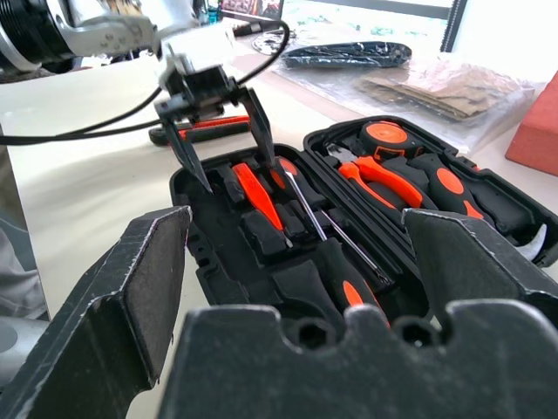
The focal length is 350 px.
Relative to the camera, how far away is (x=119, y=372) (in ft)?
0.203

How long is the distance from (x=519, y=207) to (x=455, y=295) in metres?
0.284

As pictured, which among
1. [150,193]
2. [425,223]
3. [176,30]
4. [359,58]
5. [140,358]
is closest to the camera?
[140,358]

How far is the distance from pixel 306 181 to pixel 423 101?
0.905ft

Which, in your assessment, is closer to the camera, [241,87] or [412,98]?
[241,87]

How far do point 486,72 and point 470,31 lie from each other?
1.247 ft

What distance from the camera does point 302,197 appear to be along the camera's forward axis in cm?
30.5

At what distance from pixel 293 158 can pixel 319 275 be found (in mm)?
154

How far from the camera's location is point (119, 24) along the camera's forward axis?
0.904 feet

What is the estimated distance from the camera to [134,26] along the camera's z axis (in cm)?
27.7

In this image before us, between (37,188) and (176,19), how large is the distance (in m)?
0.235

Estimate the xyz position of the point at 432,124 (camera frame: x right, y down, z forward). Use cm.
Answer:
(21.2, -11.1, 46.4)

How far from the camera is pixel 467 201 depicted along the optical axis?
296mm

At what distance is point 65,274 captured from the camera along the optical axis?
0.905 ft

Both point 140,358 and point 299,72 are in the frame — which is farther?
point 299,72

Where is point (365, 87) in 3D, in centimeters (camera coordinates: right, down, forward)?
(14.4, -19.1, 55.1)

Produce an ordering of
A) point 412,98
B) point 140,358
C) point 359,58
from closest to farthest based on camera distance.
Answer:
point 140,358
point 412,98
point 359,58

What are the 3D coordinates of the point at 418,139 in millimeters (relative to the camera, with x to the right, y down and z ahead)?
(160, -76, 386)

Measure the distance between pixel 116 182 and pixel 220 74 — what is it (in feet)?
0.572

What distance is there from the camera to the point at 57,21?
267 mm

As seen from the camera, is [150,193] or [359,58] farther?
[359,58]

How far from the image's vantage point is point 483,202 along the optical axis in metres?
0.301

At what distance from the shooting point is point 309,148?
367 mm
